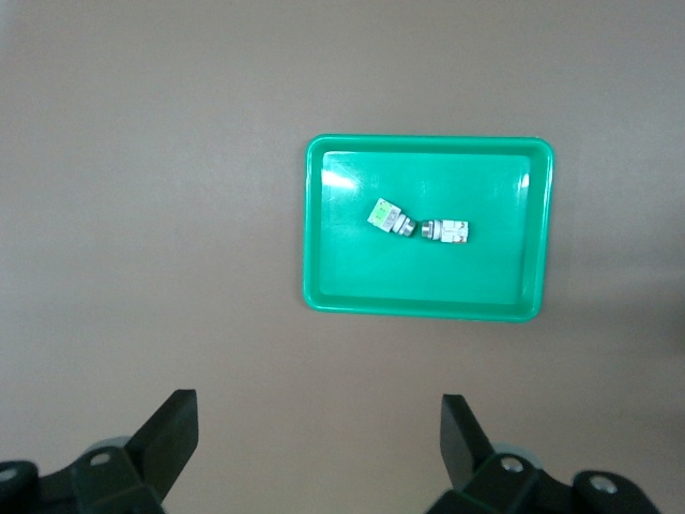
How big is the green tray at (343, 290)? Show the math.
True size ~ 33.9 cm
Edge pixels: (304, 225), (548, 230)
Size in pixels = sqrt((548 - 304)**2 + (230 - 225)**2) = 244 px
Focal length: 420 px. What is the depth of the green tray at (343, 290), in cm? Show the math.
Distance from the camera = focal length * true size / size in pixels = 420 * 33.9 / 244 = 58.4 cm
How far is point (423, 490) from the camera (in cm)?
65.5
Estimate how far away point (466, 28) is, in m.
0.56
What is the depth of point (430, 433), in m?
0.64
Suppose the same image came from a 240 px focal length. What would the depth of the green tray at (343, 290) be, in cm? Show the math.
Distance from the camera = focal length * true size / size in pixels = 240 * 33.9 / 244 = 33.3 cm
